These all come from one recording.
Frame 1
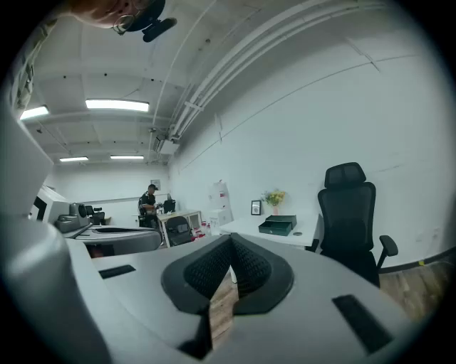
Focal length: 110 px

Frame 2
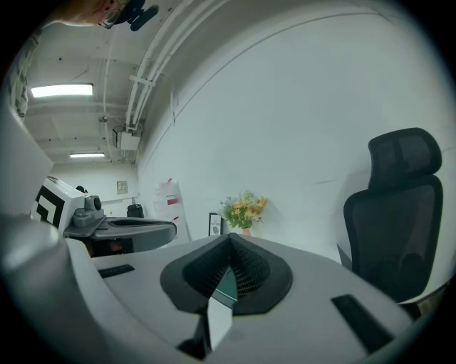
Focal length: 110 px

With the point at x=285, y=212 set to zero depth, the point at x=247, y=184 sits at 13.7 centimeters.
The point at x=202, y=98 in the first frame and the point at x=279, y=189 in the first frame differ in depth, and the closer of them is the point at x=279, y=189 in the first frame.
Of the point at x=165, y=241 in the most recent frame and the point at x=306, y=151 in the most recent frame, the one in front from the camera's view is the point at x=165, y=241 in the most recent frame.
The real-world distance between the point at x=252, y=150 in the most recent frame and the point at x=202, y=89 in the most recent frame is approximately 88.5 centimeters.
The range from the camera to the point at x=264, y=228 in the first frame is 79.2 centimeters.
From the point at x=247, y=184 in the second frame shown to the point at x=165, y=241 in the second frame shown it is 57.2 centimeters.
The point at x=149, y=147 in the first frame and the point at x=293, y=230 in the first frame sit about 418.9 centimeters from each other.
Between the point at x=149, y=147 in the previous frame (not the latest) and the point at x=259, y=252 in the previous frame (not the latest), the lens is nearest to the point at x=259, y=252 in the previous frame (not the latest).
